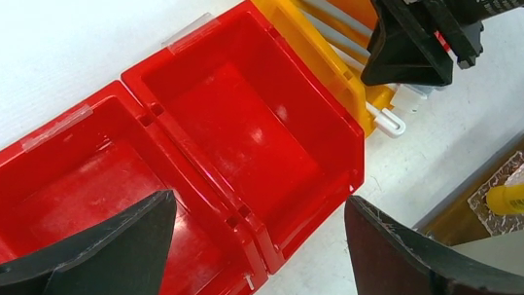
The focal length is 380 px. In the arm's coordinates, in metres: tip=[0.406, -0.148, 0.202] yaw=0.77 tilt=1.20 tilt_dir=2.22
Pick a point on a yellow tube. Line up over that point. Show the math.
Yellow tube: pixel (522, 198)
Spot straight below the gripper: (202, 239)
Gap right in the picture ≈ 0.272 m
Gap up in the picture ≈ 0.039 m
Picture right, in the arm's axes = (cos(yaw), sin(yaw)) = (cos(0.77), sin(0.77)) = (0.718, 0.696)
Picture up, in the arm's axes = (-sin(yaw), cos(yaw)) = (-0.696, 0.718)
Move = gap right × picture right + gap up × picture up = 0.272 × (0.718, 0.696) + 0.039 × (-0.696, 0.718) = (0.168, 0.217) m
New position = tip + move = (0.406, -0.148) + (0.168, 0.217) = (0.574, 0.069) m
Distance to move = √(0.168² + 0.217²) = 0.274 m
Lined up already (within 0.02 m)? 0.274 ≥ 0.02, so no
